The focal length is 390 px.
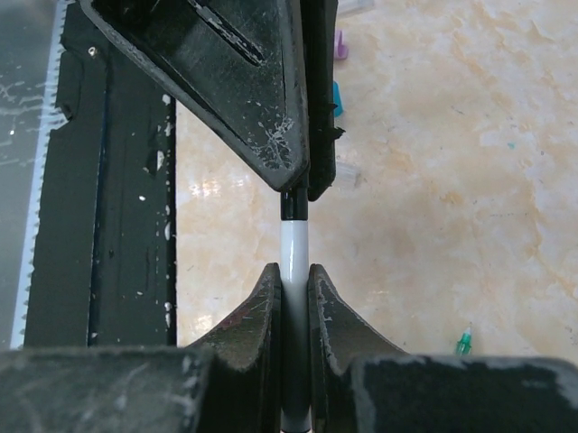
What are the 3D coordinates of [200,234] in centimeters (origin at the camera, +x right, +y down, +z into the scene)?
(-6.8, 1.4, 30.5)

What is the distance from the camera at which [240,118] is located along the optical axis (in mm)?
116

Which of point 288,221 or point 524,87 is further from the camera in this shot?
point 524,87

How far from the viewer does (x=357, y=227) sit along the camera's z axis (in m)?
0.279

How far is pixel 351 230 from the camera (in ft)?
0.915

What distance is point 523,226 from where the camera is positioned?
0.253 meters

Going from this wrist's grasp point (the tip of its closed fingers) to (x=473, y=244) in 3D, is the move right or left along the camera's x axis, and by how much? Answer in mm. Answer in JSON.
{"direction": "right", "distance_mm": 121}

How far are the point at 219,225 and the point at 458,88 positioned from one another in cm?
21.3

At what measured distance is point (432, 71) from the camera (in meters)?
0.307

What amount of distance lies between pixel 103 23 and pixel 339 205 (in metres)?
0.198

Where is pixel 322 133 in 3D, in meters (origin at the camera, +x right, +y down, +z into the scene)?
(0.011, -0.027, 0.129)

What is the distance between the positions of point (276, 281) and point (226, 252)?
0.180 m

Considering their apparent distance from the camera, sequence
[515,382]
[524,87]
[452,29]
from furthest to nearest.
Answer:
[452,29] → [524,87] → [515,382]

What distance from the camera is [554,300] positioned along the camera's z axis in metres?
0.234

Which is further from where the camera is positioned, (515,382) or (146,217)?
(146,217)

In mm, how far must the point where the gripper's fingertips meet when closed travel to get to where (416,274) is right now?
138

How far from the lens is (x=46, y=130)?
1.201 ft

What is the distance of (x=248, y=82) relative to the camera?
0.376 feet

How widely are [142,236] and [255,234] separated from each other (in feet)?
0.301

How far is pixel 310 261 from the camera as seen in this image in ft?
0.913

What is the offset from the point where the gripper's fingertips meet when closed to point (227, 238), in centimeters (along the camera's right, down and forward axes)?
(-5.1, -0.5, 15.0)

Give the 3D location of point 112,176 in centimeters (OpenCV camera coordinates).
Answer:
(-14.9, -3.4, 33.7)

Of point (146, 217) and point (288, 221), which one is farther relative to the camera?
point (146, 217)

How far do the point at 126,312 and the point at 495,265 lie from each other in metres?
0.263

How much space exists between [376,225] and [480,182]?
3.15 inches

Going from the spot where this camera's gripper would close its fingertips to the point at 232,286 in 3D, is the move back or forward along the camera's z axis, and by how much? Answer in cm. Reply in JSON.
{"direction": "forward", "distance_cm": 13.7}

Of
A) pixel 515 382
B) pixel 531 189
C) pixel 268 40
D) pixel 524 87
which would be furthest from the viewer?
pixel 524 87
